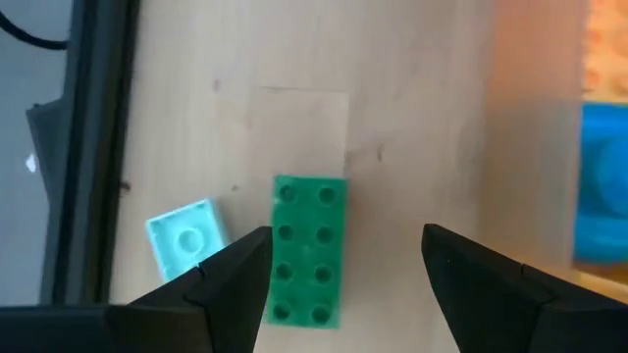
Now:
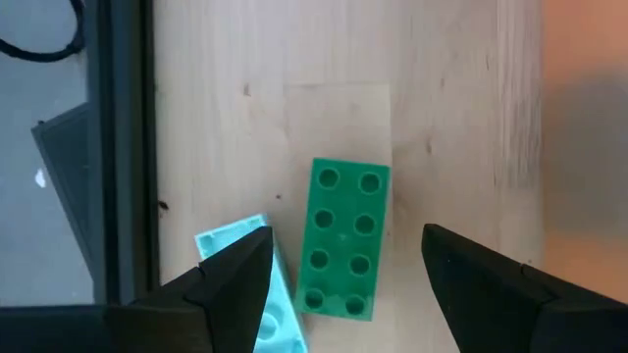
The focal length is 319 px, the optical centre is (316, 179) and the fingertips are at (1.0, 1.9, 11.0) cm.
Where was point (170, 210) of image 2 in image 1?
[131, 191]
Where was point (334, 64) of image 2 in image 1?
[299, 70]
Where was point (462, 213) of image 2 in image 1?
[408, 219]
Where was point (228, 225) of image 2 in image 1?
[176, 210]
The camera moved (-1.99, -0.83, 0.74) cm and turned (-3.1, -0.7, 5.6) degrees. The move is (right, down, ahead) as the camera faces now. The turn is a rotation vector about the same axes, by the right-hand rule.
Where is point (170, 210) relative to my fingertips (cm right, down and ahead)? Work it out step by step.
Match in image 1: (131, 191)
Lens distortion: small
Corrected for the turn = (131, 191) rotated by (3.1, 0.7, -5.6) degrees = (138, 191)
Parallax in x = 138 - 170 = -32 px
Pixels from centre = 138 - 316 = -178 px
Depth = (focal length * move right - pixels from centre * move ahead) / parallax = (319 * (-1.99) - (-178) * 0.74) / (-32) = (-634.81 - (-131.72)) / (-32) = -503.09 / (-32) = 15.7 cm
Right of the camera = (x - centre x) * depth / focal length = (170 - 316) * 15.7 / 319 = -7.2 cm
Down from the camera = (y - centre y) * depth / focal length = (210 - 179) * 15.7 / 319 = 1.5 cm
From the fingertips = (right, down, depth) - fingertips = (-7.2, 1.5, 15.7) - (1.0, 1.9, 11.0) = (-8.2, -0.4, 4.7) cm
Between the fingers? no
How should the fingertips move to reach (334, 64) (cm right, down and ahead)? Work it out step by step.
Match in image 1: (299, 70)
Lens distortion: small
Corrected for the turn = (299, 70) rotated by (3.1, 0.7, -5.6) degrees = (291, 53)
Parallax in x = 291 - 334 = -43 px
Pixels from centre = 291 - 316 = -25 px
Depth = (focal length * move right - pixels from centre * move ahead) / parallax = (319 * (-1.99) - (-25) * 0.74) / (-43) = (-634.81 - (-18.5)) / (-43) = -616.31 / (-43) = 14.3 cm
Right of the camera = (x - centre x) * depth / focal length = (334 - 316) * 14.3 / 319 = 0.8 cm
Down from the camera = (y - centre y) * depth / focal length = (64 - 179) * 14.3 / 319 = -5.2 cm
From the fingertips = (right, down, depth) - fingertips = (0.8, -5.2, 14.3) - (1.0, 1.9, 11.0) = (-0.2, -7.1, 3.3) cm
Between the fingers? no
